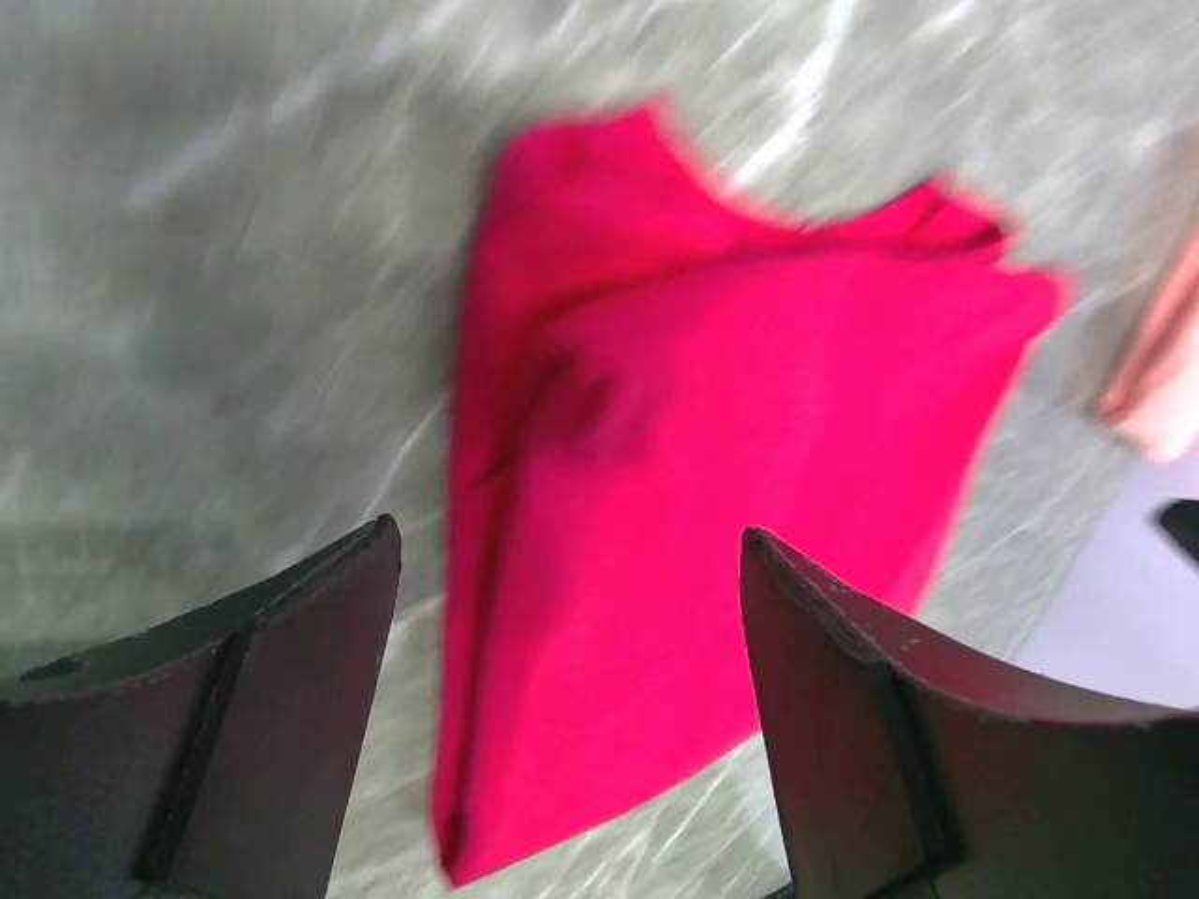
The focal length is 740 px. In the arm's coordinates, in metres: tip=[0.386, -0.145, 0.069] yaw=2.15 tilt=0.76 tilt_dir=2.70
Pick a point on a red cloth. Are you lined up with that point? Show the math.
Red cloth: pixel (688, 369)
Where the gripper would land if lowered vertically: (433, 435)
Error right in the image ~ 0.057 m
Error up in the image ~ 0.014 m
Image right, in the arm's axes = (cos(yaw), sin(yaw)) = (cos(2.15), sin(2.15)) = (-0.547, 0.837)
Image up, in the arm's axes = (-sin(yaw), cos(yaw)) = (-0.837, -0.547)
Move = error right * image right + error up * image up = 0.057 * (-0.547, 0.837) + 0.014 * (-0.837, -0.547) = (-0.043, 0.040) m
Target = tip + move = (0.386, -0.145) + (-0.043, 0.040) = (0.343, -0.105) m
Length of the move = sqrt((-0.043)**2 + 0.040**2) = 0.059 m
Lined up (within 0.02 m)? 0.059 >= 0.02, so no
